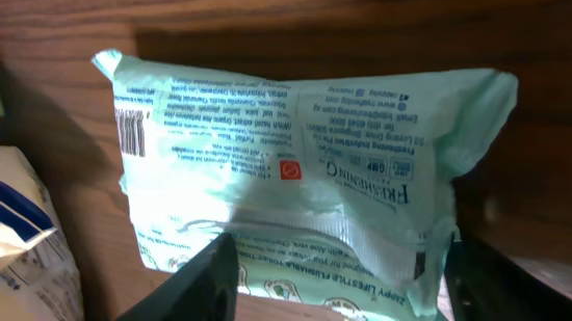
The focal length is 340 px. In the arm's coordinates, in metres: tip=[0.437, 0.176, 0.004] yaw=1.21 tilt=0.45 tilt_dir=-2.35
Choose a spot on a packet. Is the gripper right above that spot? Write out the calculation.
Packet: at (308, 165)
Where the gripper would land: (329, 256)
Error right in the image ≈ -0.003 m
Error up in the image ≈ 0.030 m
Image right, in the arm's axes = (cos(yaw), sin(yaw)) = (cos(1.21), sin(1.21)) = (0.353, 0.936)
Image up, in the arm's axes = (-sin(yaw), cos(yaw)) = (-0.936, 0.353)
Move = error right × image right + error up × image up = -0.003 × (0.353, 0.936) + 0.030 × (-0.936, 0.353) = (-0.029, 0.008) m
Target = tip + move = (0.437, 0.176) + (-0.029, 0.008) = (0.408, 0.184) m
Length of the move = √((-0.029)² + 0.008²) = 0.030 m
Lined up (within 0.02 m)? 0.030 ≥ 0.02, so no
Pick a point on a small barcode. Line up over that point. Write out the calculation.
Small barcode: at (128, 117)
Where the gripper would land: (329, 256)
Error right in the image ≈ -0.058 m
Error up in the image ≈ 0.037 m
Image right, in the arm's axes = (cos(yaw), sin(yaw)) = (cos(1.21), sin(1.21)) = (0.353, 0.936)
Image up, in the arm's axes = (-sin(yaw), cos(yaw)) = (-0.936, 0.353)
Move = error right × image right + error up × image up = -0.058 × (0.353, 0.936) + 0.037 × (-0.936, 0.353) = (-0.055, -0.041) m
Target = tip + move = (0.437, 0.176) + (-0.055, -0.041) = (0.382, 0.135) m
Length of the move = √((-0.055)² + (-0.041)²) = 0.069 m
Lined up already (within 0.02 m)? 0.069 ≥ 0.02, so no
